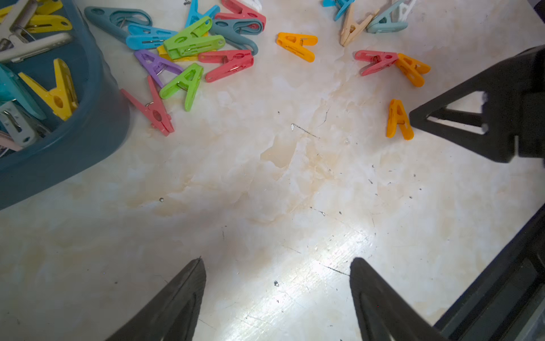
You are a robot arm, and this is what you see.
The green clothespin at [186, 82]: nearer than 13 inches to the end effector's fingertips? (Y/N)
Y
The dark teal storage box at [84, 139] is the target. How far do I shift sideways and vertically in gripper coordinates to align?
left by 4.8 inches, up by 1.8 inches
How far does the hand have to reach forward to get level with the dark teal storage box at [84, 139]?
about 2.1 inches
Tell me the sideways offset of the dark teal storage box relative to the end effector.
left by 4.8 inches
